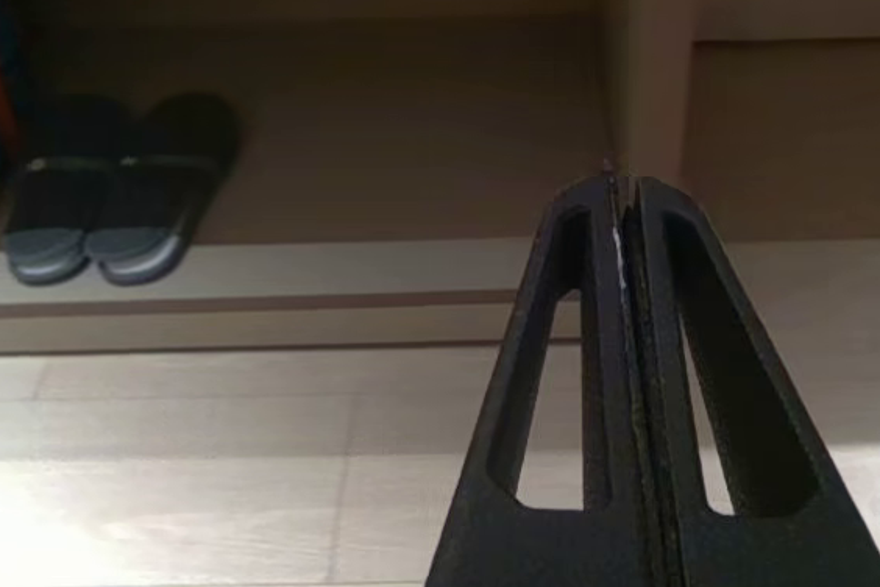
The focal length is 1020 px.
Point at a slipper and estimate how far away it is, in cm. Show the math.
Position in the image: (178, 158)
Edges: (118, 166), (205, 210)
Apparent size = √((205 - 118)² + (210 - 166)²) = 97 px
Physical size ≈ 10.2 cm
Depth = focal length × physical size / apparent size = 1020 × 10.2 / 97 = 107.3 cm
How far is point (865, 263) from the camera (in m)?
1.048
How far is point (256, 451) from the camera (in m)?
0.907
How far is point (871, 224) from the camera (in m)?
1.087
